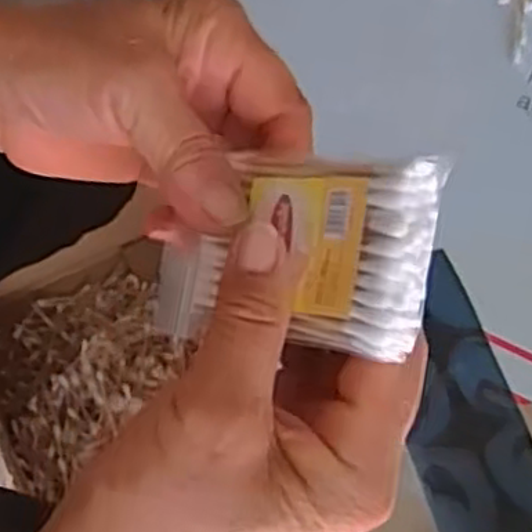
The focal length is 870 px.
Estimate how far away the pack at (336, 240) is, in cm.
26.3
